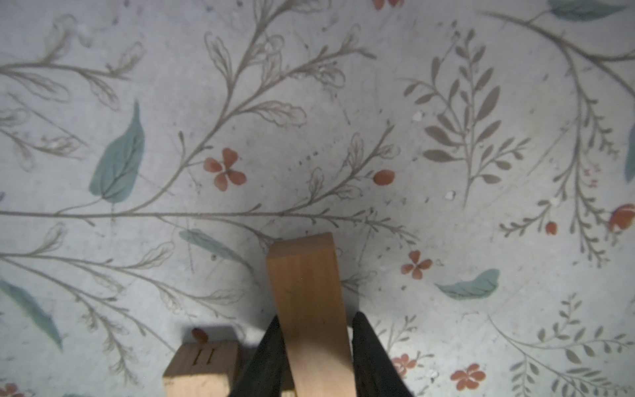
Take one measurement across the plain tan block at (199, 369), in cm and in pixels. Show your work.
Physical size ≈ 2.7 cm
Edge pixels: (166, 369), (237, 369)
Size in the image = 237 - 166 = 71 px
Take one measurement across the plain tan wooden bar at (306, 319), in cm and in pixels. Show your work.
Physical size ≈ 2.3 cm
Edge pixels: (280, 324), (345, 314)
Size in the image = sqrt((345 - 280)^2 + (324 - 314)^2) = 66 px
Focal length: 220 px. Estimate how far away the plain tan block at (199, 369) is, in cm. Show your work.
Depth = focal length * physical size / size in the image = 220 * 2.7 / 71 = 8.4 cm
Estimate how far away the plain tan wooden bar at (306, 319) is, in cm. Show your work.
Depth = focal length * physical size / size in the image = 220 * 2.3 / 66 = 7.7 cm
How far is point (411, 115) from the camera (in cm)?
7.7
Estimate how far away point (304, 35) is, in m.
0.070
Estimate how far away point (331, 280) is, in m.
0.077
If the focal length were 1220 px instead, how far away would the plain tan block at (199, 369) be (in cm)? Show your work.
Depth = focal length * physical size / size in the image = 1220 * 2.7 / 71 = 46.4 cm
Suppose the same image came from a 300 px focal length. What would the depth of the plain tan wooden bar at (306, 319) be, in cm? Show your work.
Depth = focal length * physical size / size in the image = 300 * 2.3 / 66 = 10.5 cm
